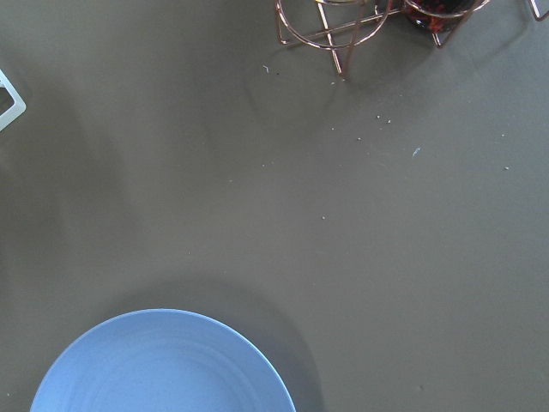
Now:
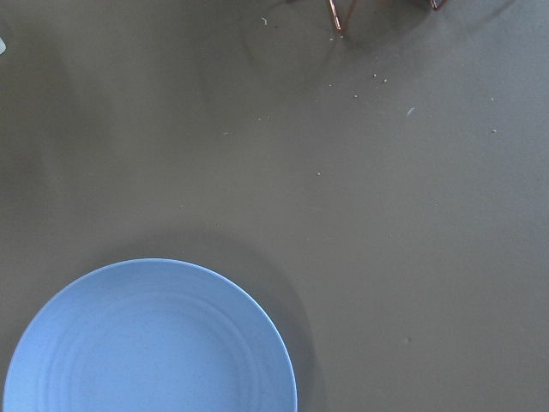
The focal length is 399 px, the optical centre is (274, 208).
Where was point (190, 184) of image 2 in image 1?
[197, 232]
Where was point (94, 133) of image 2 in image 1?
[107, 185]
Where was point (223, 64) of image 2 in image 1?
[227, 113]
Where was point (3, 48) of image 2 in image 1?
[24, 108]
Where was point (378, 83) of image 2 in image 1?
[382, 124]
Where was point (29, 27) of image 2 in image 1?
[47, 88]
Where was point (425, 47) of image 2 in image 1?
[429, 85]
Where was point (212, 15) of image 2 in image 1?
[215, 66]
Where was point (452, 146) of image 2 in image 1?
[461, 185]
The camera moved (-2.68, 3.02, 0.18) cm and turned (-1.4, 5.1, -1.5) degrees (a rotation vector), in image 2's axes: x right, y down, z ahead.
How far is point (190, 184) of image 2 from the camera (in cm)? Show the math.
In image 1: (197, 232)
Lens distortion: small
Without the rotation = (197, 232) rotated by (1.4, -5.1, 1.5) degrees = (159, 220)
Parallax in y = 220 - 184 = 36 px
Pixels from centre = 220 - 208 = 12 px
Depth = (focal length · move down - pixels from centre · move ahead) / parallax = (399 · 3.02 - 12 · 0.18) / 36 = (1204.98 - 2.16) / 36 = 1202.82 / 36 = 33.4 cm
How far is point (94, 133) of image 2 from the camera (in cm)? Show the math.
In image 1: (107, 185)
Lens distortion: small
Without the rotation = (107, 185) rotated by (1.4, -5.1, 1.5) degrees = (64, 169)
Parallax in y = 169 - 133 = 36 px
Pixels from centre = 169 - 208 = -39 px
Depth = (focal length · move down - pixels from centre · move ahead) / parallax = (399 · 3.02 - (-39) · 0.18) / 36 = (1204.98 - (-7.02)) / 36 = 1212 / 36 = 33.7 cm
